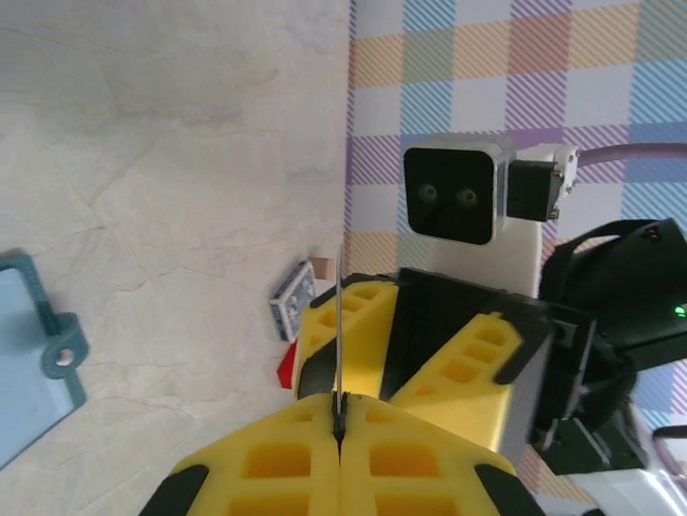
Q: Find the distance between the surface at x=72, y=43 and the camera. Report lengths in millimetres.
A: It's about 253 millimetres away.
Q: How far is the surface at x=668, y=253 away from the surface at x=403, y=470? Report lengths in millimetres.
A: 200 millimetres
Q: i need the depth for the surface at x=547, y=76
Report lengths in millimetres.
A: I'd say 672 millimetres.
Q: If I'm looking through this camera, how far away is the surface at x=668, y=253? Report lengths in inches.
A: 7.9 inches or so.
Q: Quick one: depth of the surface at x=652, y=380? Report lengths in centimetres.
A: Somewhere near 64.3 centimetres.
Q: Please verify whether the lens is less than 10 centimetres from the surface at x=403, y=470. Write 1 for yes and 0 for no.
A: 1
